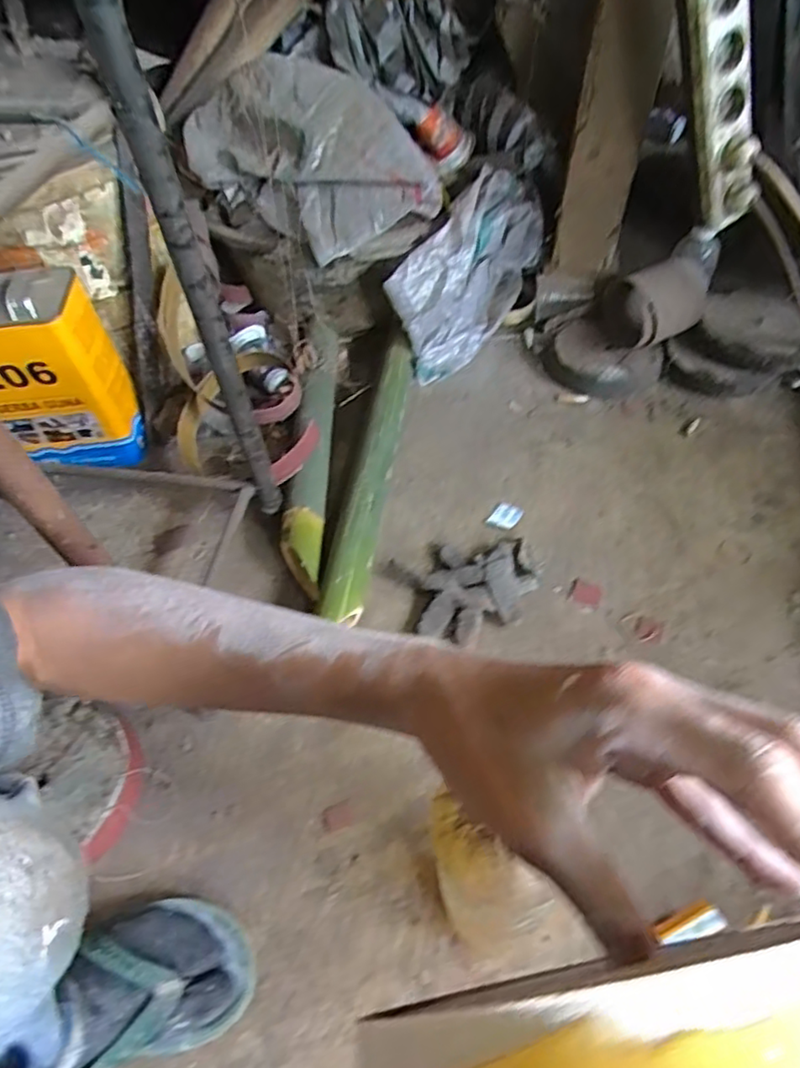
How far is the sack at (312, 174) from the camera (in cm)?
79.2
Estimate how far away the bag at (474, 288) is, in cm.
89.6
